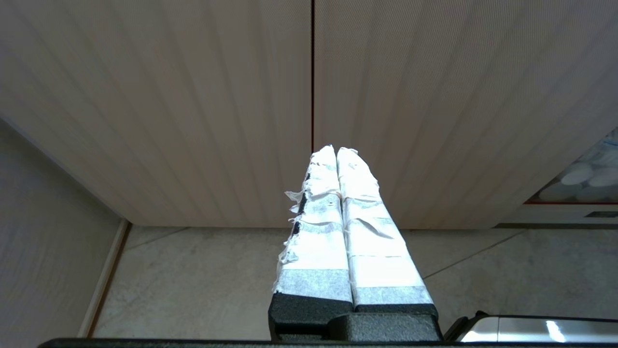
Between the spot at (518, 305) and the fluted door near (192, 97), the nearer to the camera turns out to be the fluted door near (192, 97).
